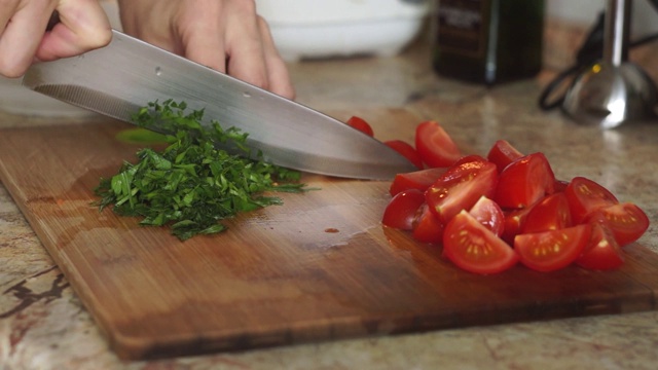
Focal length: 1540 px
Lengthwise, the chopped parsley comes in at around 9.9 centimeters.
